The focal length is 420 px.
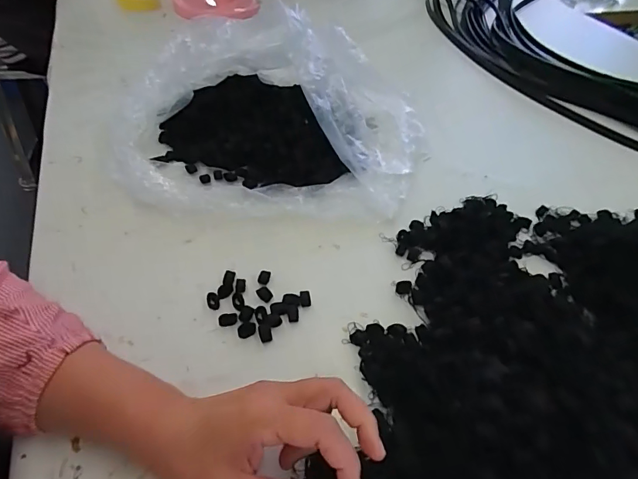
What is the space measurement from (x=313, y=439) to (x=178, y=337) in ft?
0.635

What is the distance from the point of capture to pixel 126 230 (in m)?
0.467

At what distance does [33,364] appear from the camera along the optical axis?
284 millimetres

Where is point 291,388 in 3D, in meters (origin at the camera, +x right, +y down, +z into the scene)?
(-0.018, 0.097, 0.276)

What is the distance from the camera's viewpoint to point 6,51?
3.970 feet

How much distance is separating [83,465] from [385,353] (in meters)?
0.251

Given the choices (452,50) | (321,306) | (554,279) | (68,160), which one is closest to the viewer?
(321,306)

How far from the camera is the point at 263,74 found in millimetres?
676

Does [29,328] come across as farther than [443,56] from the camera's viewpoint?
No

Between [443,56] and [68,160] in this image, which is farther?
[443,56]

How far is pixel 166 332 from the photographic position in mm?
388

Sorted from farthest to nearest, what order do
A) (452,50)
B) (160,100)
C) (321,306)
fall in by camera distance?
(452,50) → (160,100) → (321,306)

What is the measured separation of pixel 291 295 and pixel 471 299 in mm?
171

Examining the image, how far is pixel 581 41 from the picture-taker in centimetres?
123.4

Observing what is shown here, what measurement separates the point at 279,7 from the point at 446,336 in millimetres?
456

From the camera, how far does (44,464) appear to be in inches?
11.98

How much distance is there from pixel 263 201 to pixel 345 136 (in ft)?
0.447

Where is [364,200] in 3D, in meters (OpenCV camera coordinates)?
(0.056, -0.048, 0.520)

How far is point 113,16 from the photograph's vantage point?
2.887 feet

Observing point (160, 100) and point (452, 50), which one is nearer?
point (160, 100)

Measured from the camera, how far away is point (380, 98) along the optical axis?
664mm

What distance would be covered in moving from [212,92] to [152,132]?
11.3 centimetres

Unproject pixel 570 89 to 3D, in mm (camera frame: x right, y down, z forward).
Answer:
(467, -277, 777)
